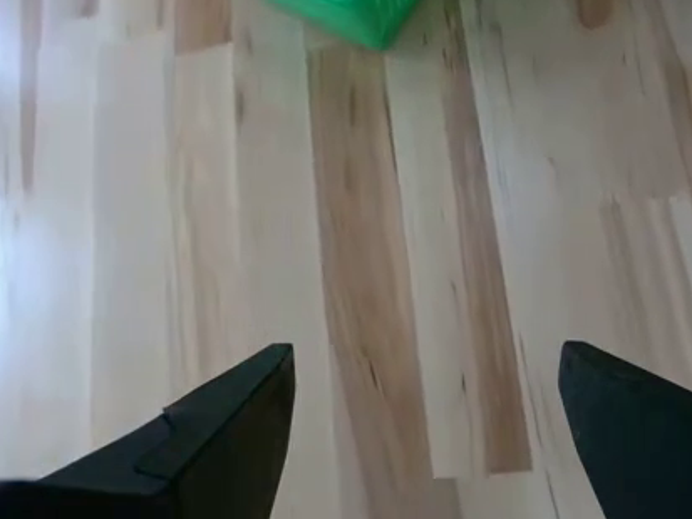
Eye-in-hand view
I'd like the distance from the camera to the spot at pixel (655, 233).
9.3 inches.
Next, the distance between the spot at pixel (342, 79) and the spot at pixel (655, 233).
They're about 7.0 inches apart.
Give me the depth of the spot at pixel (216, 402).
About 3.1 inches.
Farther one, the spot at pixel (433, 168) or the spot at pixel (49, 280)?
The spot at pixel (49, 280) is farther.
From this vantage point, how far off is the spot at pixel (2, 421)?
About 12.3 inches from the camera.
Let me check the distance from the spot at pixel (433, 168) to the spot at pixel (570, 30).
Straight line: 3.9 inches.
How far does the spot at pixel (342, 79) lie from the point of view of this shot?
That's 11.8 inches.
Distance between the spot at pixel (49, 280) and the spot at pixel (2, 421) please
3.2 inches or so.
